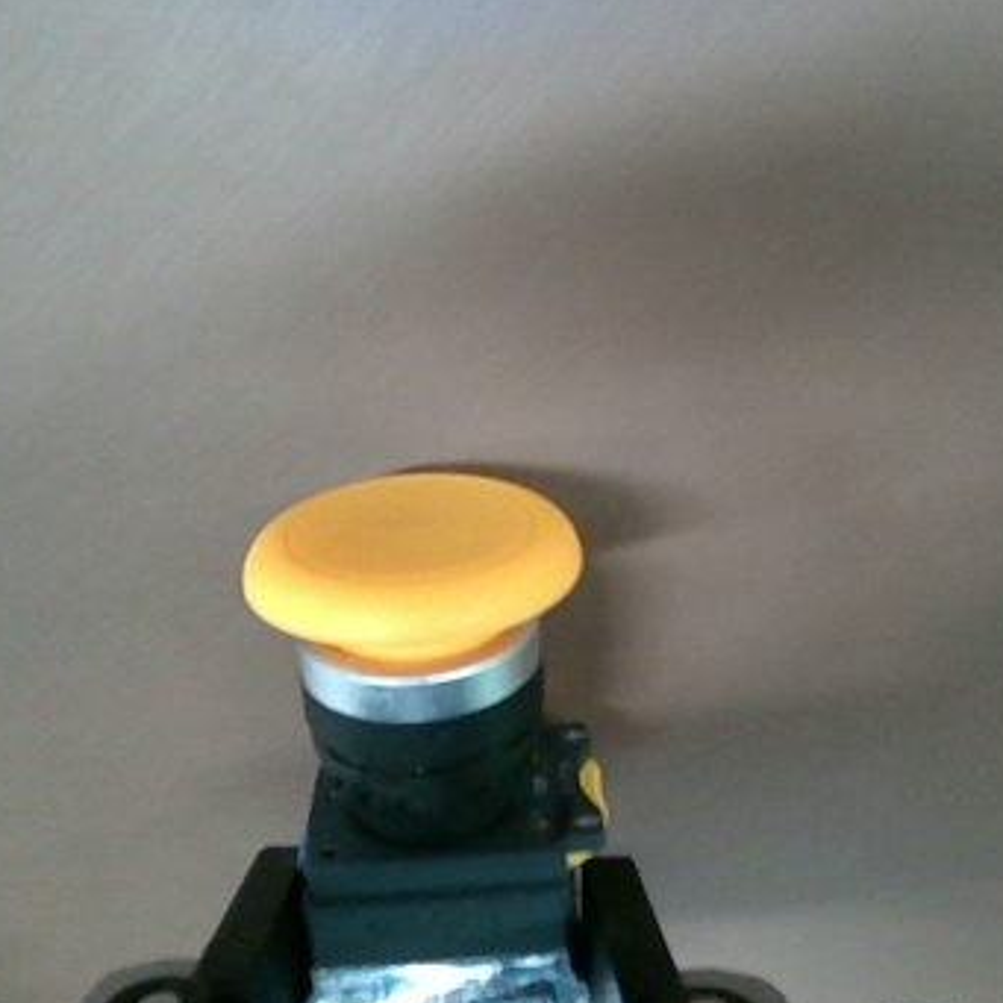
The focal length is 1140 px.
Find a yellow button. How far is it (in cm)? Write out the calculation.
Pixel: (398, 572)
Endpoints: (245, 572), (577, 572)
Size in the image = 577 - 245 = 332 px
Real size ~ 3.9 cm
Depth = focal length * real size / size in the image = 1140 * 3.9 / 332 = 13.4 cm
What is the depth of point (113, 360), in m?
0.157
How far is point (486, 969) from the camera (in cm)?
14.3
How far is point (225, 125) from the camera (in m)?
0.143
